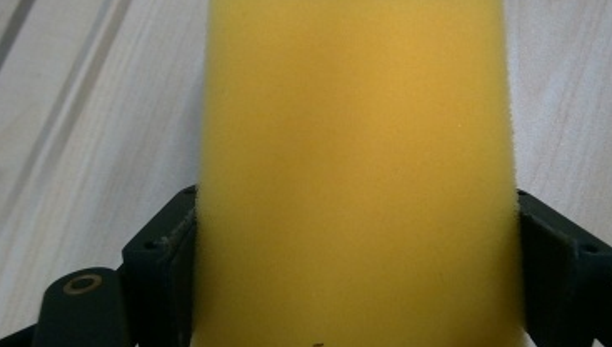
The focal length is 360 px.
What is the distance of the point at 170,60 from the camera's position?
13.2 centimetres

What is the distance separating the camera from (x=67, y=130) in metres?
0.13

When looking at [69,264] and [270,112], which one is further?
[69,264]

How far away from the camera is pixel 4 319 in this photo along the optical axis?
4.69 inches

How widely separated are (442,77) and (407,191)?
0.02 m

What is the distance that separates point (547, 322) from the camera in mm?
70

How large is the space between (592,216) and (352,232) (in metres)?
0.10

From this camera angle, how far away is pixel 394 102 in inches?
2.76

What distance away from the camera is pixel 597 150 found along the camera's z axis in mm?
121

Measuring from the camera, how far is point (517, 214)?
0.254ft

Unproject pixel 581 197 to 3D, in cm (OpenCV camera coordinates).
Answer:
(9.3, 0.8, 11.8)

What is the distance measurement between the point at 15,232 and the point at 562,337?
0.521ft

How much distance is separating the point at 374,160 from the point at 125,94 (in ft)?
0.33

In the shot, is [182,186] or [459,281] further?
[182,186]

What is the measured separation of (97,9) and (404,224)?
0.14 metres

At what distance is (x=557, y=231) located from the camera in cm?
6.9

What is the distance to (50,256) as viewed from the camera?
0.400 feet

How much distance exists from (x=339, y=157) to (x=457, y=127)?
0.02 metres

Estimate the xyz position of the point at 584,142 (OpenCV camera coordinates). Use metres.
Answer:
(0.096, -0.011, 0.121)

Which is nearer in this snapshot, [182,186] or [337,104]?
[337,104]

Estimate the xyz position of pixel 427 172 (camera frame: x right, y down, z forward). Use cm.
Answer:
(2.4, 0.0, 6.9)
